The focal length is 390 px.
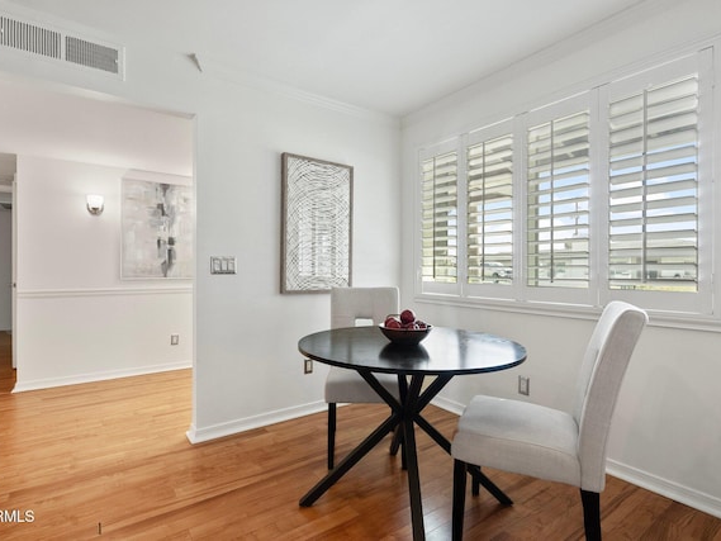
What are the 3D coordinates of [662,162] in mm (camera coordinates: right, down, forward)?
(1508, -540, 1996)

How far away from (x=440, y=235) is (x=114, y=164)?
3555 mm

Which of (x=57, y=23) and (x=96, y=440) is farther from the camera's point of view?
(x=96, y=440)

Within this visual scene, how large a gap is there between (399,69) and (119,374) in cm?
409

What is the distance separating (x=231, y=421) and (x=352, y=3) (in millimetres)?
2665

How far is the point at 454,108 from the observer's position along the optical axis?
122 inches

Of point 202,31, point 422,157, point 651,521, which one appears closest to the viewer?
point 651,521

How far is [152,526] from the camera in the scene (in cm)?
168

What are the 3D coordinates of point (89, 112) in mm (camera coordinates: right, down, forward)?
(-2051, -1198, 2875)

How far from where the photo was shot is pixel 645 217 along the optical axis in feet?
6.74

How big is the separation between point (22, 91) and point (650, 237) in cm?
394

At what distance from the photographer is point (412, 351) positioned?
5.83 feet

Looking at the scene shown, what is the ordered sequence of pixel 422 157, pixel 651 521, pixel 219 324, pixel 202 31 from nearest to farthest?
pixel 651 521 < pixel 202 31 < pixel 219 324 < pixel 422 157

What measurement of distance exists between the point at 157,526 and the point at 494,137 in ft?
9.80

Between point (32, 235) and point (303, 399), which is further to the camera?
point (32, 235)

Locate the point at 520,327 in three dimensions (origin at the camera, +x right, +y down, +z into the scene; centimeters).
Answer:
(107, 38, 266)

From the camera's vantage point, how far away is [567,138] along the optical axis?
2.38m

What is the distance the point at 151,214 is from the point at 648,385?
4.74 meters

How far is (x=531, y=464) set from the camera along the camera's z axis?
1.43 meters

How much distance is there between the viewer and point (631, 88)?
2.11m

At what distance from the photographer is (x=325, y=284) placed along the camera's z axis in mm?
3143

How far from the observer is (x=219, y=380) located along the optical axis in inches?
104

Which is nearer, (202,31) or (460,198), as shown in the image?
(202,31)
